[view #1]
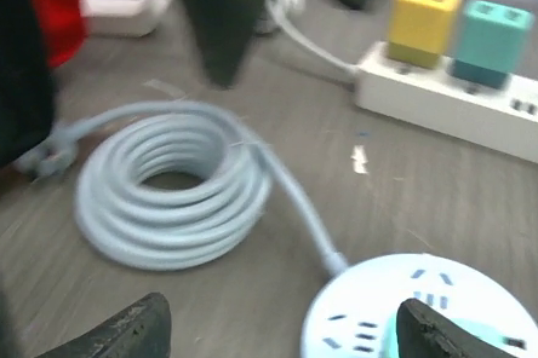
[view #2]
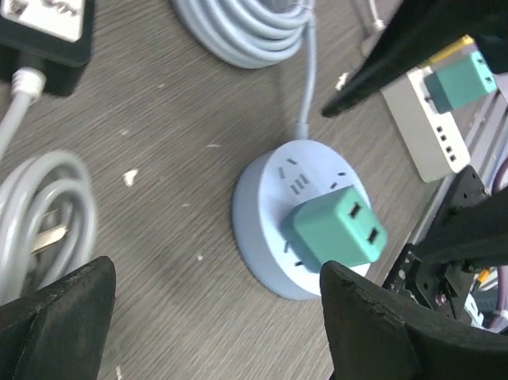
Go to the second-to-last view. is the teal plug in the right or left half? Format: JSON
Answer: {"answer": "right"}
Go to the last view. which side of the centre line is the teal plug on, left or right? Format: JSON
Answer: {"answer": "right"}
